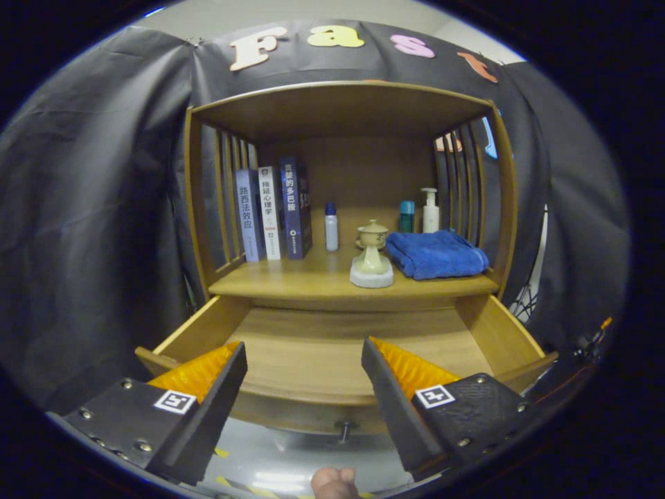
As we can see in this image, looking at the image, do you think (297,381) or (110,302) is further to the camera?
(110,302)

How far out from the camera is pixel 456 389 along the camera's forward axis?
71mm

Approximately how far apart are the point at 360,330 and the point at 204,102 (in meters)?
1.006

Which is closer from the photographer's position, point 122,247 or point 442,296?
point 442,296

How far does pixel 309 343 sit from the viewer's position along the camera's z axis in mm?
404

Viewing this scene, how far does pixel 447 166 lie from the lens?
51.5 cm

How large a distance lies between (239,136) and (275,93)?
234 millimetres

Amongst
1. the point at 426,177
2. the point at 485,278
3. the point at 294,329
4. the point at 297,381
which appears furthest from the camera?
the point at 426,177

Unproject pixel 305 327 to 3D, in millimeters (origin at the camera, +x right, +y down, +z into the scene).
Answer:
(-55, 191, 456)

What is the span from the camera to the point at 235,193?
0.496 meters

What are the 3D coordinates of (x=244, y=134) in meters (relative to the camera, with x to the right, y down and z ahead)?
(-0.206, -0.331, 0.464)

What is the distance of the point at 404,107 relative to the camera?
0.344 metres

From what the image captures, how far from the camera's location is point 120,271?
16.28 inches

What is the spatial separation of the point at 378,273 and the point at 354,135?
0.446 metres

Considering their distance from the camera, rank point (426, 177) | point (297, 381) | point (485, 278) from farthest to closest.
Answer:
point (426, 177) → point (485, 278) → point (297, 381)

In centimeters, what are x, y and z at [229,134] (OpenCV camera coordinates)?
(-22.9, -31.5, 42.9)

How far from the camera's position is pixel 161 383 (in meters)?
0.067

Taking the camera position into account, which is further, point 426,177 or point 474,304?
point 426,177

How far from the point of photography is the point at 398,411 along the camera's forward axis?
0.238 feet

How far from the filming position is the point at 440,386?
0.250 feet

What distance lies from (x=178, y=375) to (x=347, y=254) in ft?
1.681

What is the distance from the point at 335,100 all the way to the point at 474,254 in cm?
40.9

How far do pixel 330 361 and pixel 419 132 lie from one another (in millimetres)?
643
